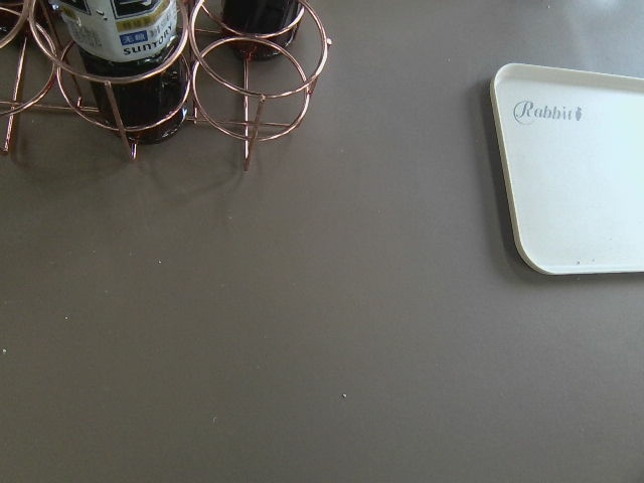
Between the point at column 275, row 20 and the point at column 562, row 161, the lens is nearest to the point at column 275, row 20.
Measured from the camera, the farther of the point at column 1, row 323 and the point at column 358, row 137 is the point at column 358, row 137.
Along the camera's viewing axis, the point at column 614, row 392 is 427 mm out.
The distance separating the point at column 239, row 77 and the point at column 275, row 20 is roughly 62 mm.
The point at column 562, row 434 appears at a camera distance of 404 mm.
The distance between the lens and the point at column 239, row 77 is 407 mm.
